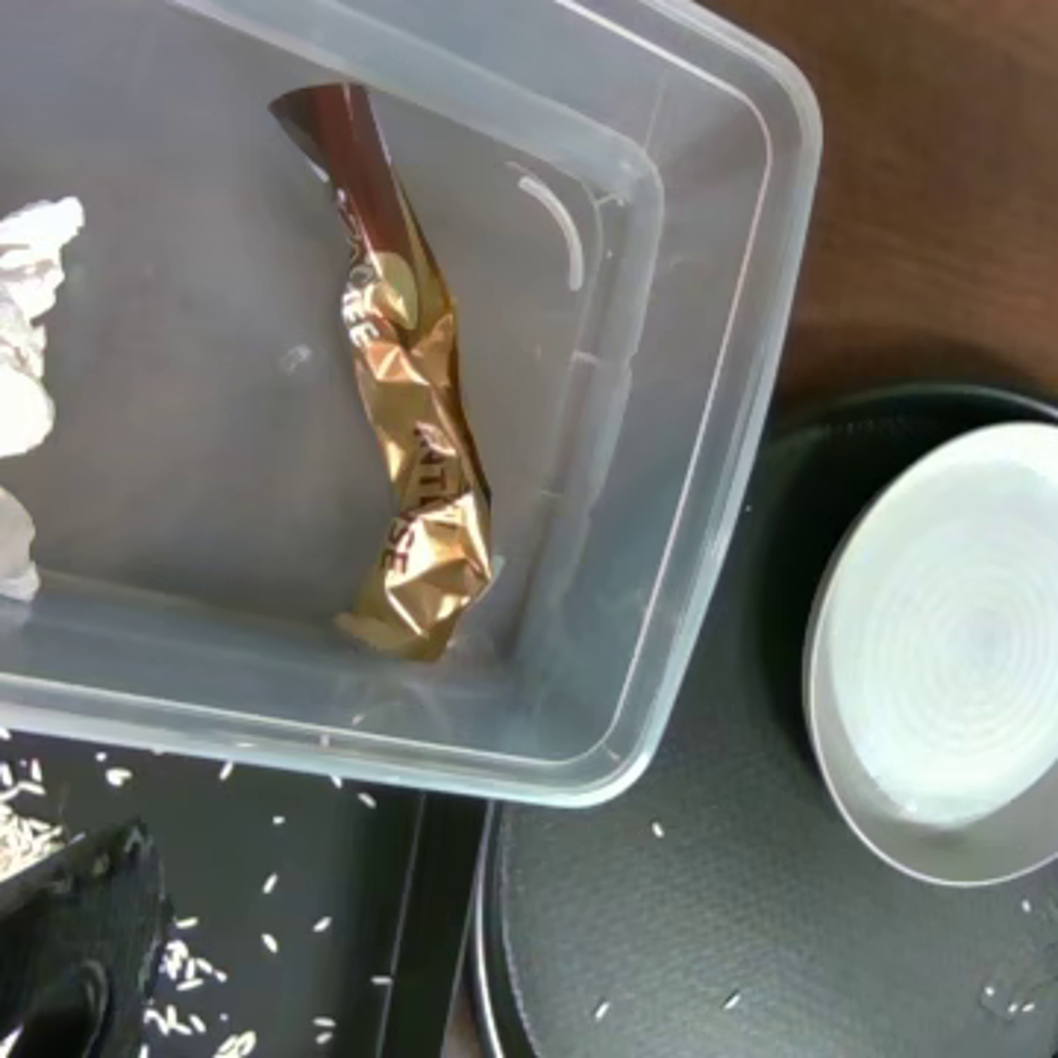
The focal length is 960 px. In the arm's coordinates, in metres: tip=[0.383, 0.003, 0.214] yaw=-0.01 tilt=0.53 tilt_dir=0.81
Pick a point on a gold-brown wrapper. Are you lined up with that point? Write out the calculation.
Gold-brown wrapper: pixel (430, 577)
Going straight down, the gripper lands at: (382, 595)
Gap right in the image ≈ 0.013 m
Gap up in the image ≈ 0.005 m
Image right, in the arm's axes = (cos(yaw), sin(yaw)) = (cos(-0.01), sin(-0.01)) = (1.000, -0.010)
Image up, in the arm's axes = (-sin(yaw), cos(yaw)) = (0.010, 1.000)
Move = gap right * image right + gap up * image up = 0.013 * (1.000, -0.010) + 0.005 * (0.010, 1.000) = (0.013, 0.005) m
Goal = tip + move = (0.383, 0.003) + (0.013, 0.005) = (0.396, 0.008) m
Distance to move = sqrt(0.013^2 + 0.005^2) = 0.014 m
Lined up (within 0.02 m)? 0.014 < 0.02, so yes
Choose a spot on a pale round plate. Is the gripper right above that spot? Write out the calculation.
Pale round plate: pixel (991, 648)
Going straight down, the gripper lands at: (382, 595)
Gap right in the image ≈ 0.251 m
Gap up in the image ≈ -0.037 m
Image right, in the arm's axes = (cos(yaw), sin(yaw)) = (cos(-0.01), sin(-0.01)) = (1.000, -0.010)
Image up, in the arm's axes = (-sin(yaw), cos(yaw)) = (0.010, 1.000)
Move = gap right * image right + gap up * image up = 0.251 * (1.000, -0.010) + (-0.037) * (0.010, 1.000) = (0.251, -0.040) m
Goal = tip + move = (0.383, 0.003) + (0.251, -0.040) = (0.634, -0.037) m
Distance to move = sqrt(0.251^2 + (-0.040)^2) = 0.254 m
Lined up (within 0.02 m)? 0.254 >= 0.02, so no
